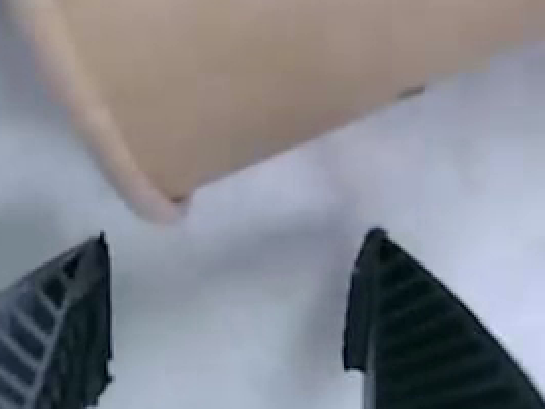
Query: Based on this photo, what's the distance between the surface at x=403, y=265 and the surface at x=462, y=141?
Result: 24 mm.
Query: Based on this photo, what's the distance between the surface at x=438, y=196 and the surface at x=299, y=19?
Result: 58 mm.
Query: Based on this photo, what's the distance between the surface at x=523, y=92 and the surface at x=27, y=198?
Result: 74 mm.
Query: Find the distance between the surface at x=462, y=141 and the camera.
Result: 128 mm.
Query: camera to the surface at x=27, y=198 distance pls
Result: 139 mm.
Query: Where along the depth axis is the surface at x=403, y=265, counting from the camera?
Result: 113 mm.
